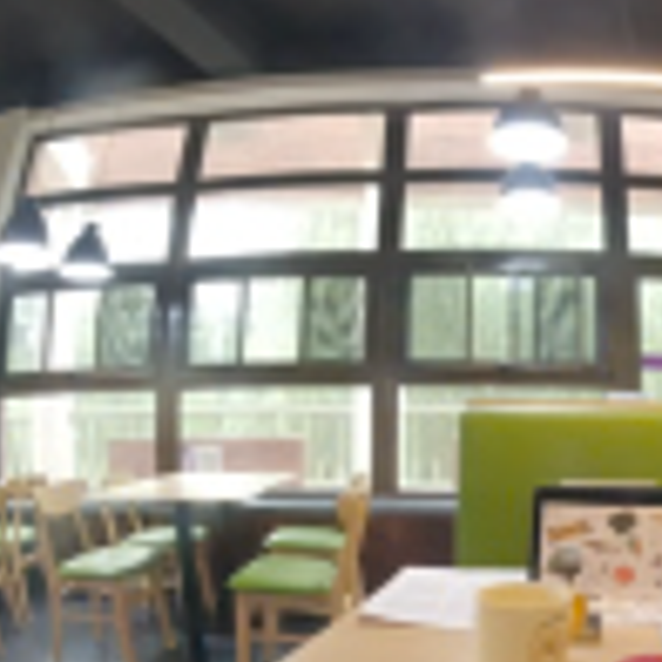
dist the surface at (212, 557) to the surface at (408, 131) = 2.69 metres.
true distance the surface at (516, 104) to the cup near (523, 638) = 2.11 metres.
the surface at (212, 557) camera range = 2.96 metres.
